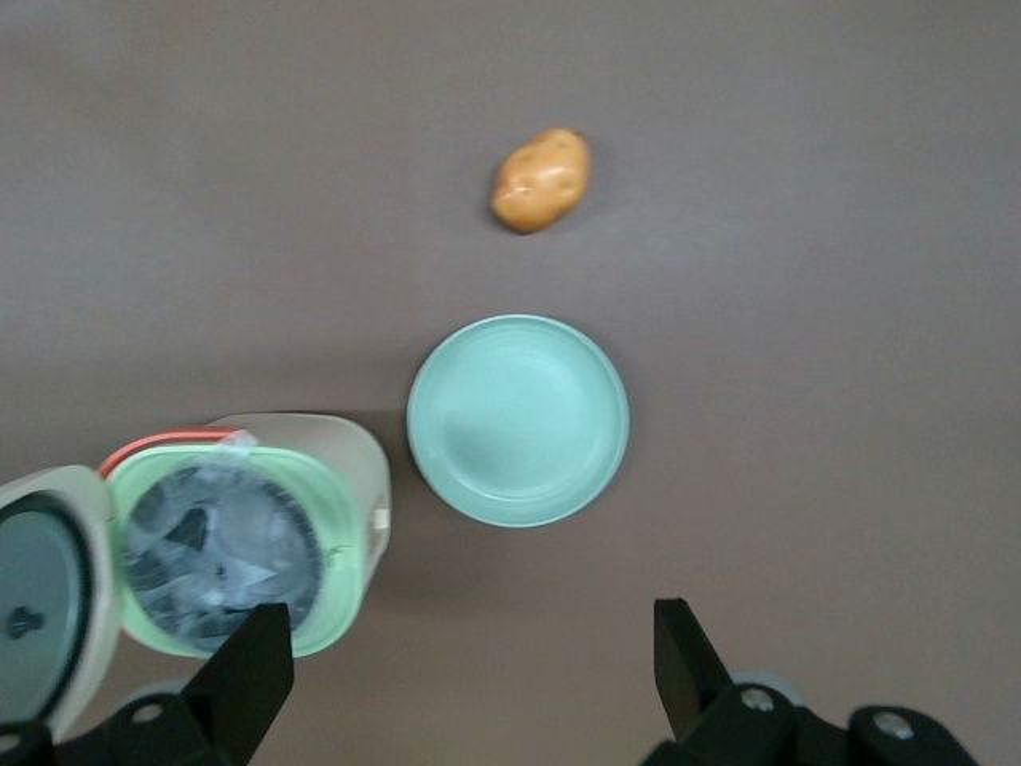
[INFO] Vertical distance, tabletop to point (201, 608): 192 millimetres.
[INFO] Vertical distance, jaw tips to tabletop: 435 millimetres.
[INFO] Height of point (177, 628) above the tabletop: 193 millimetres.
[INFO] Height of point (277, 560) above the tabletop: 187 millimetres.
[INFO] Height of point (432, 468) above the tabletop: 18 millimetres.
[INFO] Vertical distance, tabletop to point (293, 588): 187 millimetres.
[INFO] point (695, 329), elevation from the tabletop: 0 millimetres.
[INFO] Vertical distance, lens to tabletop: 580 millimetres.
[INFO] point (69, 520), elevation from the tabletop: 229 millimetres.
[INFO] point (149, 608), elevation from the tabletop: 193 millimetres.
